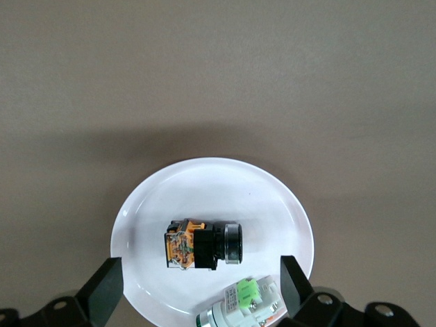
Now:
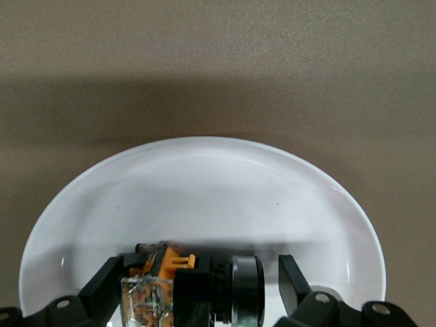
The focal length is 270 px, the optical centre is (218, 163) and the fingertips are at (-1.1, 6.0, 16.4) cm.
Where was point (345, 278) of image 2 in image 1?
[290, 236]
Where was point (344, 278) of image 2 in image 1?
[290, 236]
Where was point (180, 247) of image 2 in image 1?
[196, 220]
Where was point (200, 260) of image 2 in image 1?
[207, 226]
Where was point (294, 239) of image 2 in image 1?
[260, 213]
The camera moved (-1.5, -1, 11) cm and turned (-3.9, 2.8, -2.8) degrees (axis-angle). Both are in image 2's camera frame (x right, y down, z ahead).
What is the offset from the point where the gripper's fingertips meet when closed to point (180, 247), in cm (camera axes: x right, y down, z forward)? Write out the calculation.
Same point in image 1: (196, 220)
Lens distortion: small
Corrected for the turn = (196, 220) rotated by (3.9, -2.8, 2.8) degrees = (181, 200)
Disparity in y = 200 - 247 = -47 px
Pixels from centre = 200 - 163 = 37 px
Depth = (focal length * move down - pixels from centre * move ahead) / disparity = (270 * (-1) - 37 * 11) / (-47) = (-270 - 407) / (-47) = -677 / (-47) = 14.4 cm
Right of the camera = (x - centre x) * depth / focal length = (180 - 218) * 14.4 / 270 = -2.0 cm
Down from the camera = (y - centre y) * depth / focal length = (247 - 163) * 14.4 / 270 = 4.5 cm
From the fingertips = (right, down, depth) - fingertips = (-2.0, 4.5, 14.4) - (-1.1, 6.0, 16.4) = (-0.9, -1.5, -2.0) cm
Between the fingers? maybe
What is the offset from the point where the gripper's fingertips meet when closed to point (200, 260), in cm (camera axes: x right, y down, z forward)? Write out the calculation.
Same point in image 1: (207, 226)
Lens distortion: small
Corrected for the turn = (207, 226) rotated by (3.9, -2.8, 2.8) degrees = (191, 206)
Disparity in y = 206 - 260 = -54 px
Pixels from centre = 206 - 163 = 43 px
Depth = (focal length * move down - pixels from centre * move ahead) / disparity = (270 * (-1) - 43 * 11) / (-54) = (-270 - 473) / (-54) = -743 / (-54) = 13.8 cm
Right of the camera = (x - centre x) * depth / focal length = (200 - 218) * 13.8 / 270 = -0.9 cm
Down from the camera = (y - centre y) * depth / focal length = (260 - 163) * 13.8 / 270 = 5.0 cm
From the fingertips = (right, down, depth) - fingertips = (-0.9, 5.0, 13.8) - (-1.1, 6.0, 16.4) = (0.2, -1.0, -2.6) cm
Between the fingers? maybe
